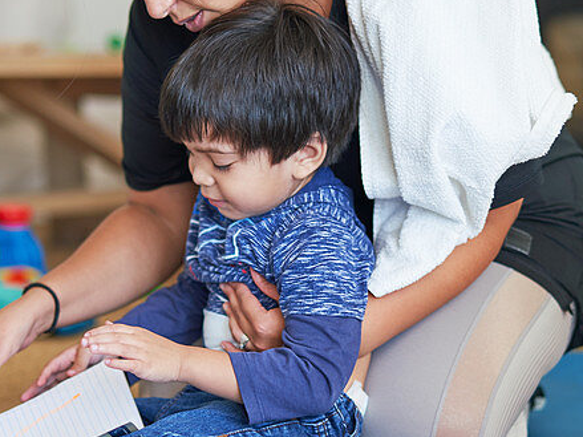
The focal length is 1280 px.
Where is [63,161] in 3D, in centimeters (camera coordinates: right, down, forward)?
(-53, -13, 292)

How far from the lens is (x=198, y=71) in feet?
3.65

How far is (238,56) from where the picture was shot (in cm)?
111

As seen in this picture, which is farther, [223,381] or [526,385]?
[526,385]

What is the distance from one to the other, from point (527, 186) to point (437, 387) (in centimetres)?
23

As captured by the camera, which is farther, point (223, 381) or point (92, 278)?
point (92, 278)

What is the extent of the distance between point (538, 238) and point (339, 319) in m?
0.32

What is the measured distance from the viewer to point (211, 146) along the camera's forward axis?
44.2 inches

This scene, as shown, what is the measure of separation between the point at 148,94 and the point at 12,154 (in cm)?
192

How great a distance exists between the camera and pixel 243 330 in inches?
46.5

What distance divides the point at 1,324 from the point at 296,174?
315mm

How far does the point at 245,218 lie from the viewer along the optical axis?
3.92ft

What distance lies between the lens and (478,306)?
129 cm

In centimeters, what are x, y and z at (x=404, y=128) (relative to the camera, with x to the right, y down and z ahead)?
(10, -8, 117)

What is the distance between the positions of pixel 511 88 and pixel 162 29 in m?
0.37

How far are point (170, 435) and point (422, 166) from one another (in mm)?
332

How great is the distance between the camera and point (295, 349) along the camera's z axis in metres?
1.10

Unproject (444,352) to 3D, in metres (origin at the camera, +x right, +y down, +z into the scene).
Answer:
(0.15, 0.13, 1.27)

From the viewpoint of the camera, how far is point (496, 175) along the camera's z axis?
118cm

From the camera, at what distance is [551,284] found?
133 cm
